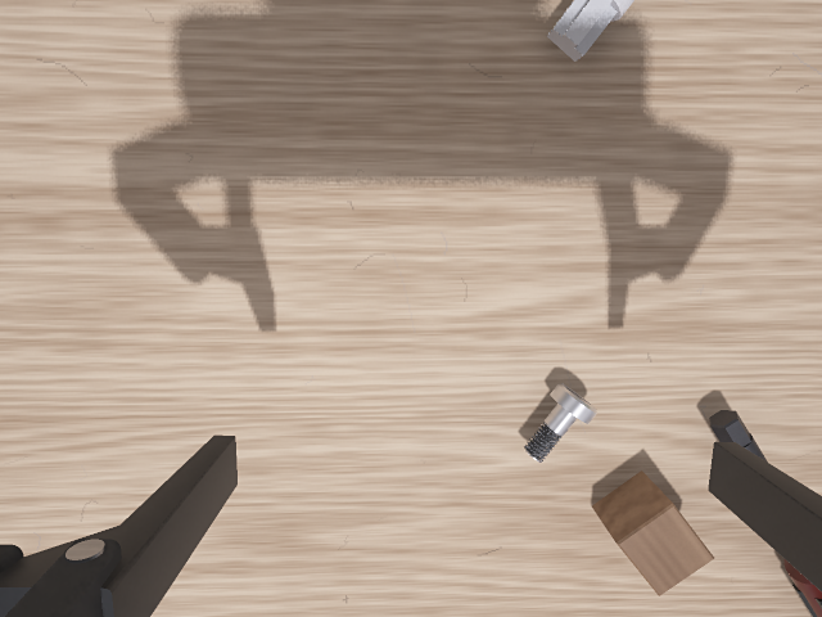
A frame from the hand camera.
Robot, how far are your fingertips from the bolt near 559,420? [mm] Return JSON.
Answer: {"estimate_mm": 60}
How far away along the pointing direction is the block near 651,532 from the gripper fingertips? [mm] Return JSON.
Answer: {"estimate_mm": 39}
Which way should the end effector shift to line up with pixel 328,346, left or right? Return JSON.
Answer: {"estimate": "left"}
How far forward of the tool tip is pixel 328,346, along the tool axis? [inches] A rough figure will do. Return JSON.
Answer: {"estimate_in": 2}
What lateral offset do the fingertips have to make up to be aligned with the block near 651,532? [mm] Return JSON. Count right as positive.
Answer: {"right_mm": 63}
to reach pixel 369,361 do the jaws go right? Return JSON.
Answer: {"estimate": false}
